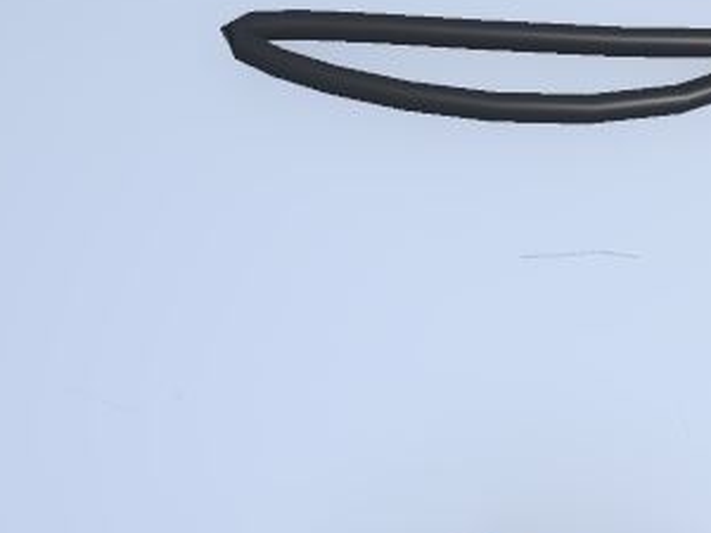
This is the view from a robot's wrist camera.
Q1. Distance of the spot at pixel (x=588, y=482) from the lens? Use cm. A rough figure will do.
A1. 17 cm

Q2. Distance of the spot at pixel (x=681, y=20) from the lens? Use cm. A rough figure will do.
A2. 19 cm

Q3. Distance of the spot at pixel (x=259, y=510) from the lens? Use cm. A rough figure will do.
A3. 16 cm

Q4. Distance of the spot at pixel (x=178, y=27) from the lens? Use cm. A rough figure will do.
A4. 17 cm

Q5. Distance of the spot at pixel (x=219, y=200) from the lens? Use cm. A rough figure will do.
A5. 17 cm

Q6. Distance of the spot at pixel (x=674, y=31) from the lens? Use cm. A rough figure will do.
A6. 18 cm

